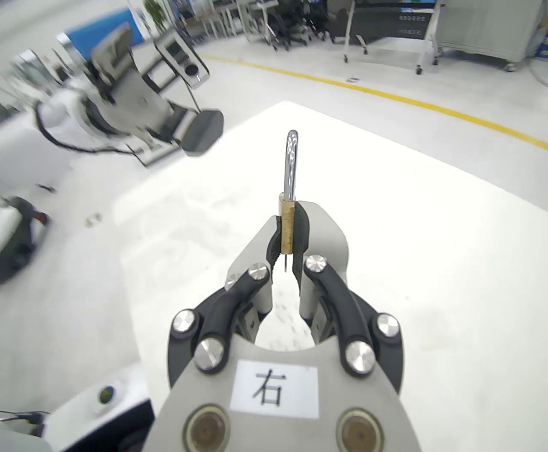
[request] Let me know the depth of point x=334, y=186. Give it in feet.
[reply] 1.3 ft.
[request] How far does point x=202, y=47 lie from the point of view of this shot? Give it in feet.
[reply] 16.1 ft.
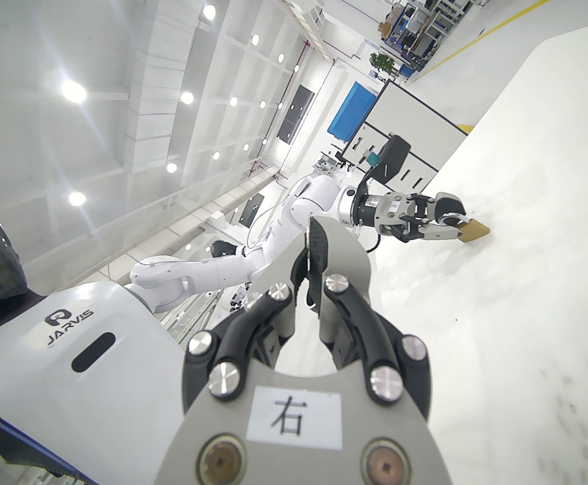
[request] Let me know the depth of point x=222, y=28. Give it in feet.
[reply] 11.1 ft.
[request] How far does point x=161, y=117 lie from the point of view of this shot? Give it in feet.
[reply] 11.0 ft.
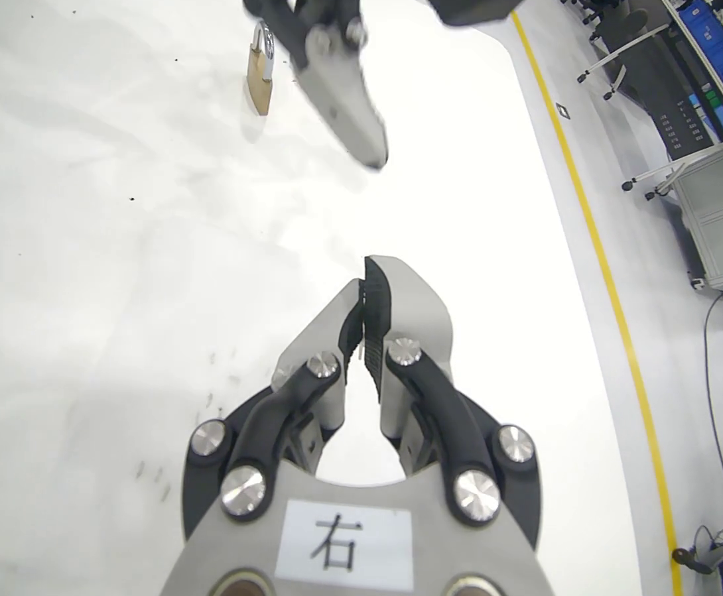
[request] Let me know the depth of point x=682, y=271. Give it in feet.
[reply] 7.3 ft.
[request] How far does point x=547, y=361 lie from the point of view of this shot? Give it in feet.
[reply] 1.0 ft.
